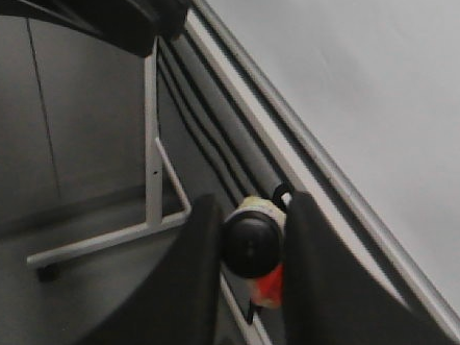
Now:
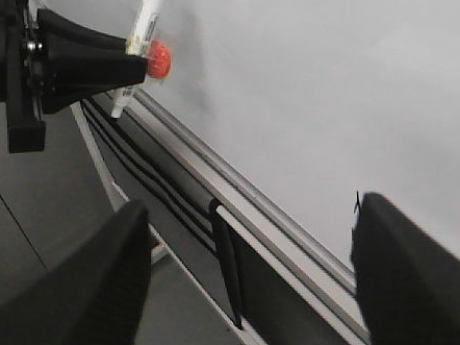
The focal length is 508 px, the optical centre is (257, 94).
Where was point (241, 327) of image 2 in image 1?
[248, 324]
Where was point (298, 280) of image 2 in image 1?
hidden
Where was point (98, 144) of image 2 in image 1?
[160, 94]
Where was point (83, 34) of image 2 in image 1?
moved
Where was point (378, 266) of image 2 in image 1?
on the gripper
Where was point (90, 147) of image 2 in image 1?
[149, 95]
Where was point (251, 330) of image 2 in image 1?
[258, 331]
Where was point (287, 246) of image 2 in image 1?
[363, 259]
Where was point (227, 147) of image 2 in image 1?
[335, 134]
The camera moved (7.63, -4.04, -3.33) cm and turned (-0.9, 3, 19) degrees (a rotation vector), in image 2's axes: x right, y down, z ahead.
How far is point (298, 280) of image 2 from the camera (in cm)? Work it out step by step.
Same point in image 1: hidden, so can't triangulate
Estimated depth ≈ 48.1 cm
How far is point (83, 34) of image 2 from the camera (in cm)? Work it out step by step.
Same point in image 1: it moved, so can't triangulate
Estimated depth ≈ 34.3 cm
